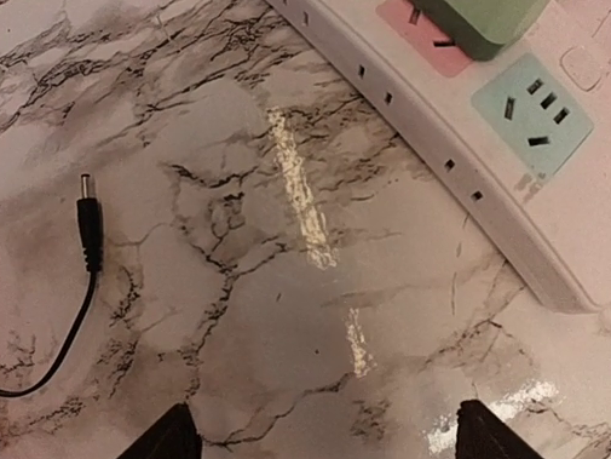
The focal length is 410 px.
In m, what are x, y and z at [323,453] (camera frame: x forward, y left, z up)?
(0.125, -0.005, -0.076)

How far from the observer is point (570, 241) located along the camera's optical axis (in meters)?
0.102

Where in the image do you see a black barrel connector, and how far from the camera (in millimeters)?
[88,233], 134 millimeters

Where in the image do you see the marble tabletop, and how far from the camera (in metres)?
[292, 315], 0.132 metres

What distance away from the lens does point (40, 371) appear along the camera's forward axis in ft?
0.433

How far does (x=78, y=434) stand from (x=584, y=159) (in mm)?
202

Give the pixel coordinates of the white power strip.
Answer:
(606, 194)

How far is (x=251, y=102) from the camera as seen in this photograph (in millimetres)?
144

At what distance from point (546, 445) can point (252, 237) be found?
0.441 ft

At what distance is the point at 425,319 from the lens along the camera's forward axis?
0.428 feet

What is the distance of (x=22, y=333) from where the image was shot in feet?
0.441

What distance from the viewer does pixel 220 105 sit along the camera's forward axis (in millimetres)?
144

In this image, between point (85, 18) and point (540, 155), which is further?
point (85, 18)

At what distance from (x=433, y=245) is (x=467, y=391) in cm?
5.3

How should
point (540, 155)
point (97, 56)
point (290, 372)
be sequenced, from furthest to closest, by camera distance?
point (97, 56), point (290, 372), point (540, 155)

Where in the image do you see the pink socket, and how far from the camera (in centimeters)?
(431, 36), 11.3 centimeters

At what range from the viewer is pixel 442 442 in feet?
0.406

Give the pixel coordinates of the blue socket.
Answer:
(531, 115)

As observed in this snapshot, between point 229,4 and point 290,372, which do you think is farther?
point 229,4

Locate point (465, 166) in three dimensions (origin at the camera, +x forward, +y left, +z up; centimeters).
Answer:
(11.2, -4.7, 1.8)

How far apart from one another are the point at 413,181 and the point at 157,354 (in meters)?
0.107

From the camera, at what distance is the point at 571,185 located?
0.104 metres
